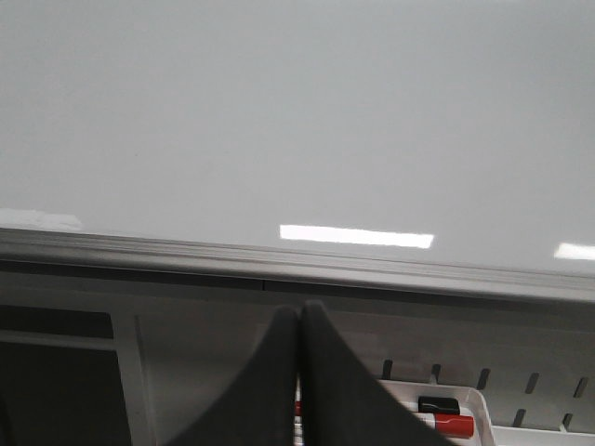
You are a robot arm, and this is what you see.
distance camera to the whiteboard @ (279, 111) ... 0.31 m.
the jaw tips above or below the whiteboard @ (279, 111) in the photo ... Below.
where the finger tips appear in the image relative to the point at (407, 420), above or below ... Above.
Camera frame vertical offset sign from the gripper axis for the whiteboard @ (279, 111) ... Up.
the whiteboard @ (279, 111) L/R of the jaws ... Left.
